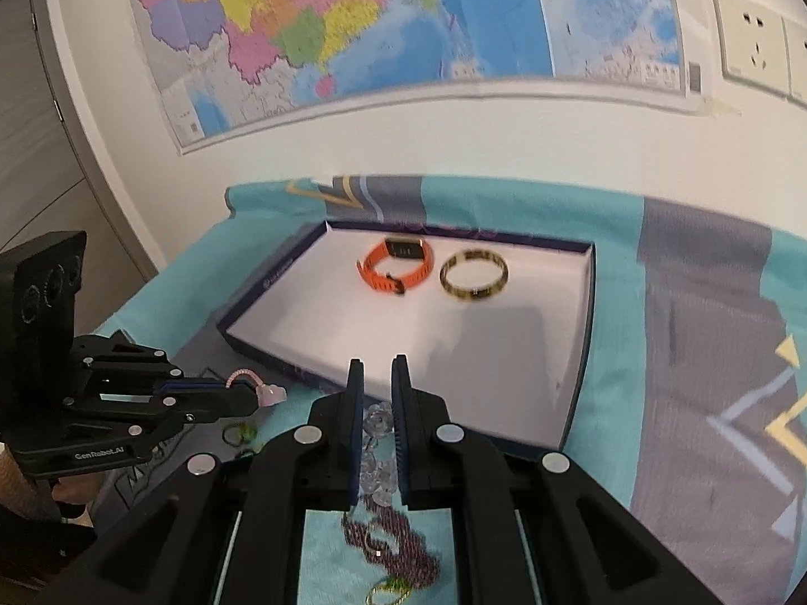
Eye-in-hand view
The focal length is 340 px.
> Width of the orange smartwatch please.
6.9 cm
